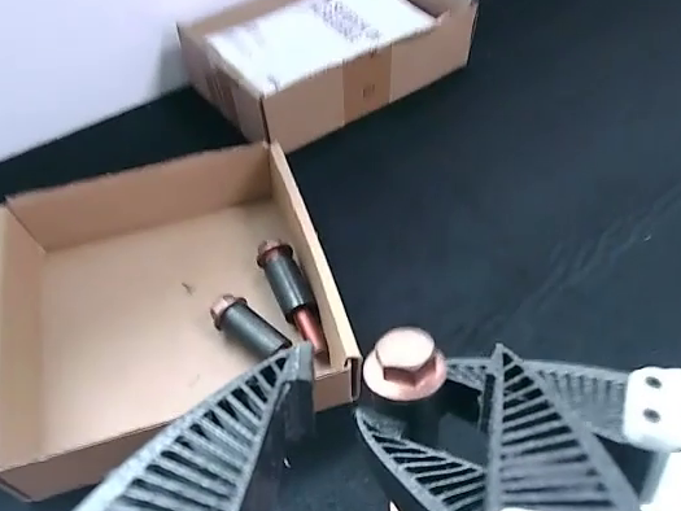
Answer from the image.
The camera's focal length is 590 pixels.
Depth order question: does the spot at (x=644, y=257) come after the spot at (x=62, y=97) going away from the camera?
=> no
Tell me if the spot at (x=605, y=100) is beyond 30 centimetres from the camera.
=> yes
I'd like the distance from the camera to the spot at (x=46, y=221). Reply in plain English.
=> I'd say 32.8 centimetres.
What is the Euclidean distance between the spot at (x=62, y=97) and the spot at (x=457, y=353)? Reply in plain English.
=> I'd say 32.5 centimetres.
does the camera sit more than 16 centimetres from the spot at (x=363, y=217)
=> yes
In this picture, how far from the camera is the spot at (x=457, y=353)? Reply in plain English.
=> I'd estimate 30.1 centimetres.
